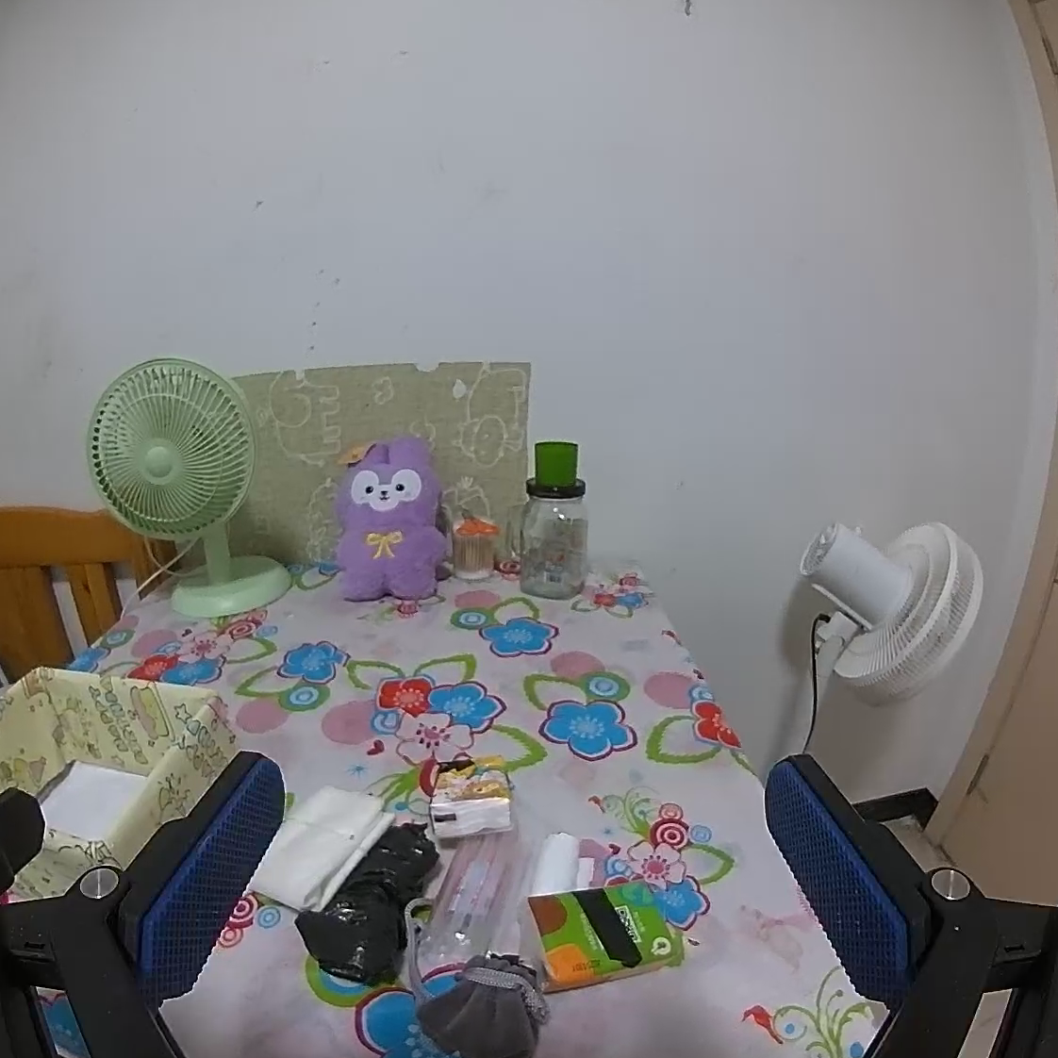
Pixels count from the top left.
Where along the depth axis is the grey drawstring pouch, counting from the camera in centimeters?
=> 21.7 cm or so.
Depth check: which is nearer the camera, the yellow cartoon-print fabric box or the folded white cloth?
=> Going with the folded white cloth.
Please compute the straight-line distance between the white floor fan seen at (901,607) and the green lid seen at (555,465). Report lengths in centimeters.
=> 51.9 cm or so.
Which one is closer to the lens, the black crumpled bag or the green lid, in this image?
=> Should be the black crumpled bag.
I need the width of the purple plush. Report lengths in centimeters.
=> Roughly 12.6 cm.
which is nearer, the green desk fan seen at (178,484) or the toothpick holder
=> The green desk fan is closer to the camera.
